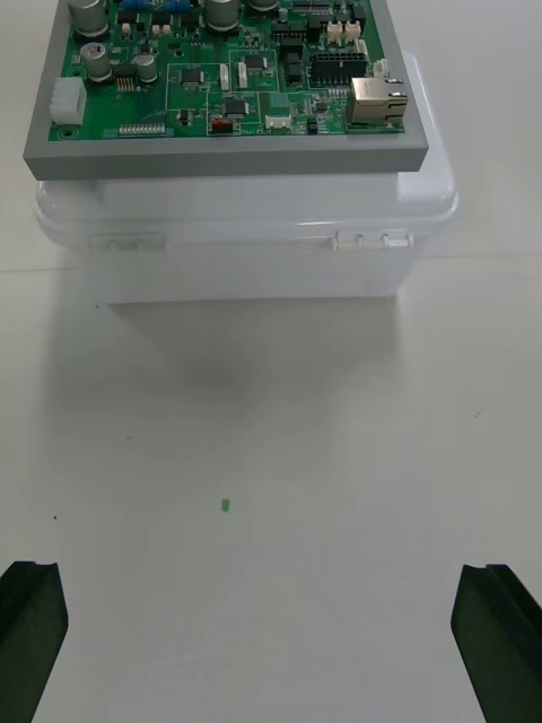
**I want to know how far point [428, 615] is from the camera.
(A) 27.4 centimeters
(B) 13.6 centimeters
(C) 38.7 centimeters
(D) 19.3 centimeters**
A

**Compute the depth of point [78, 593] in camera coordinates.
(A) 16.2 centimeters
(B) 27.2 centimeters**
B

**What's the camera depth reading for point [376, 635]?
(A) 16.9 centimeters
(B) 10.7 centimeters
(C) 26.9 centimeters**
C

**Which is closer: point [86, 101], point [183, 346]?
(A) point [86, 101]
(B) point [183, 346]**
A

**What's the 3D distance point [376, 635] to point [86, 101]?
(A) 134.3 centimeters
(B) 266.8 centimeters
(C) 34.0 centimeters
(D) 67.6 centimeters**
C

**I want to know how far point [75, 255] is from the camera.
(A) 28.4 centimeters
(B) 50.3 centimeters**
A

